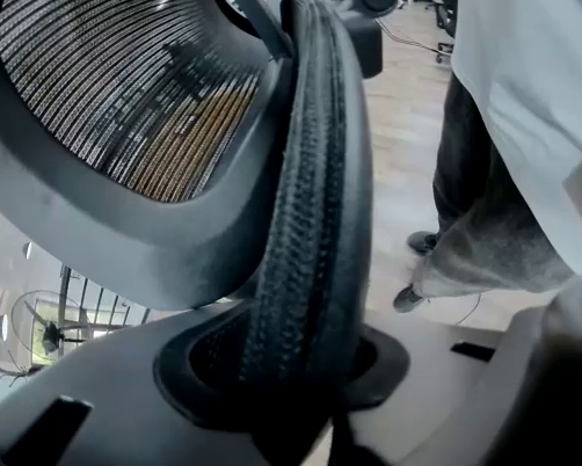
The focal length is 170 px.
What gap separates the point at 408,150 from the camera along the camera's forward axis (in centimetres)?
99.5

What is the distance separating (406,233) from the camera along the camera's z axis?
91.1cm

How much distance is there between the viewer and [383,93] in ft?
3.847

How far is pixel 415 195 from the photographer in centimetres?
92.7

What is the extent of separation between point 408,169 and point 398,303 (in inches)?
31.92

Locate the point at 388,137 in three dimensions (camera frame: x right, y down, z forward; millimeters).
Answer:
(723, -681, 1076)

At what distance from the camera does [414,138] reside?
990mm

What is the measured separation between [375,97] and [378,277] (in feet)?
4.811

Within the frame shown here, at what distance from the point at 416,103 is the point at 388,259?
4.137ft

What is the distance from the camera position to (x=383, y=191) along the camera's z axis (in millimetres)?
1019

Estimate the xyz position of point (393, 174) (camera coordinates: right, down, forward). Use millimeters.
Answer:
(670, -368, 1010)

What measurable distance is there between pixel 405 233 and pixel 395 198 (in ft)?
0.726

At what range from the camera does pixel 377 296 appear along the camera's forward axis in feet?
2.967

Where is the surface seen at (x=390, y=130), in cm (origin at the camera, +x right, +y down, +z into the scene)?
(75.1, -74.7, 108.2)

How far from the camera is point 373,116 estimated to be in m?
1.164

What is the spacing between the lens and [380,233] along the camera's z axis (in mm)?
976
